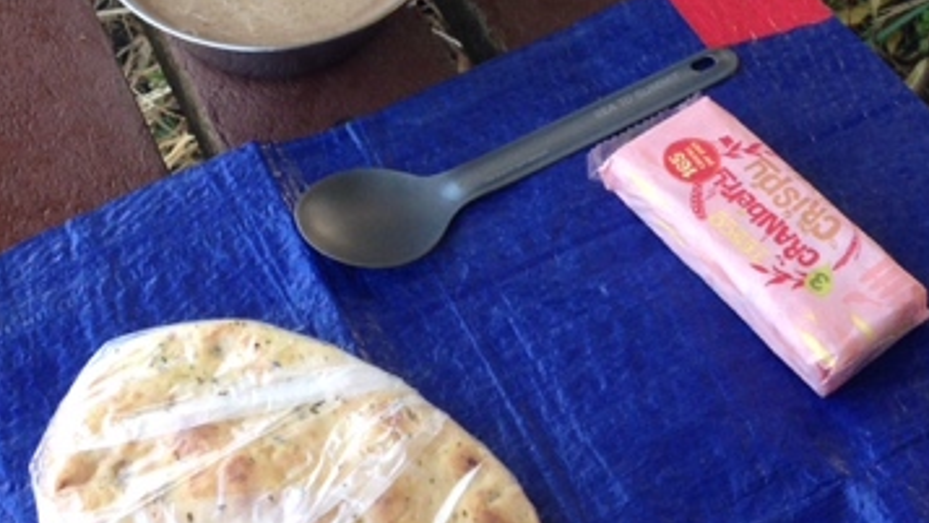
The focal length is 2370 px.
[INFO] length of the spoon at column 430, row 201: 17.0 centimeters
[INFO] the spoon at column 430, row 201 observed depth: 86.8 centimeters
